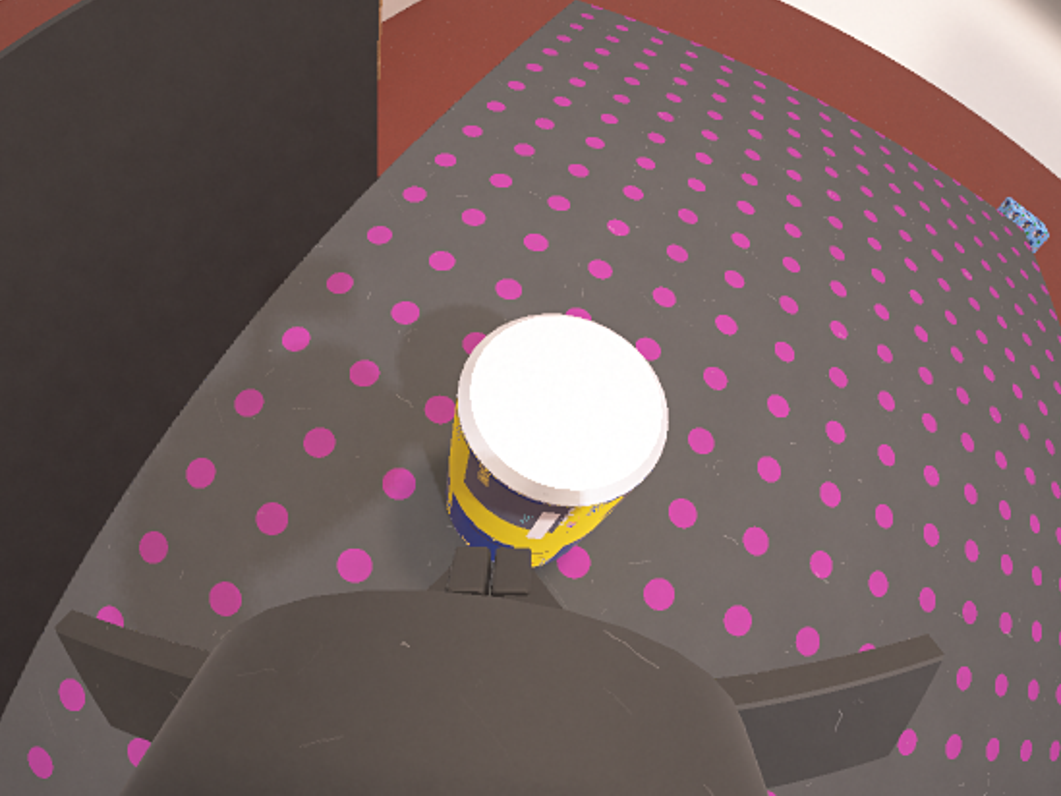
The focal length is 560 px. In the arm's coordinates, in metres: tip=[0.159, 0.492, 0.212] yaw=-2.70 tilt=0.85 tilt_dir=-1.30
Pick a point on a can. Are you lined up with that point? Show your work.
Can: at (549, 433)
Where the gripper would land, going straight down: (456, 624)
Error right in the image ~ 0.021 m
Error up in the image ~ 0.051 m
Image right, in the arm's axes = (cos(yaw), sin(yaw)) = (cos(-2.70), sin(-2.70)) = (-0.904, -0.427)
Image up, in the arm's axes = (-sin(yaw), cos(yaw)) = (0.427, -0.904)
Move = error right * image right + error up * image up = 0.021 * (-0.904, -0.427) + 0.051 * (0.427, -0.904) = (0.003, -0.055) m
Target = tip + move = (0.159, 0.492) + (0.003, -0.055) = (0.162, 0.437) m
Distance to move = sqrt(0.003**2 + (-0.055)**2) = 0.055 m
Lined up (within 0.02 m)? 0.055 >= 0.02, so no
